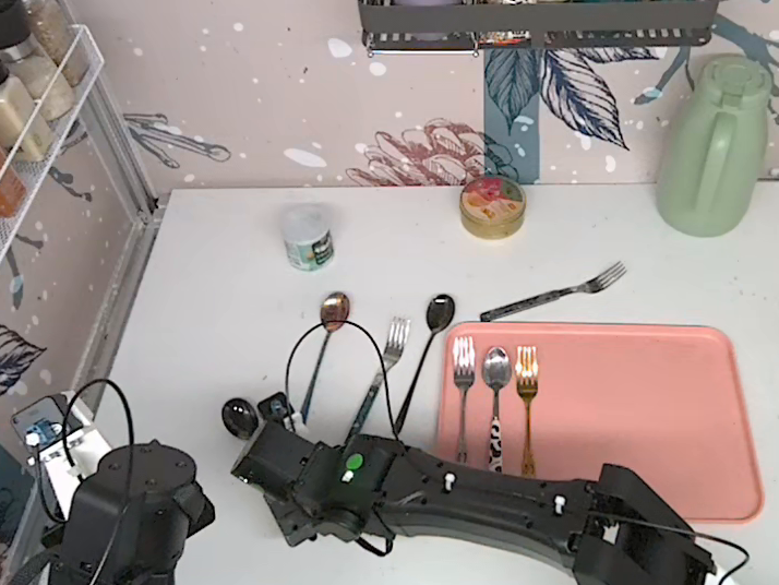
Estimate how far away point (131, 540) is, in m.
0.456
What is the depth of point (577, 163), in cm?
125.5
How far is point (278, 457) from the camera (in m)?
0.711
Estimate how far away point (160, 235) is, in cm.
120.7
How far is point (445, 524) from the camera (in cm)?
64.0
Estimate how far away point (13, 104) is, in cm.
77.6
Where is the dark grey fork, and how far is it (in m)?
(602, 281), 1.123 m
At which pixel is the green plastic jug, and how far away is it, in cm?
(708, 171), 102.8 cm
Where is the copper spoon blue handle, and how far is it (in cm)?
(334, 310), 108.2 cm
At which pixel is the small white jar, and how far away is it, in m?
(307, 229), 1.111 m
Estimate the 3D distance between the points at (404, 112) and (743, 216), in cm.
53.3
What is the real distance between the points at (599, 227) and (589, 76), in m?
0.223
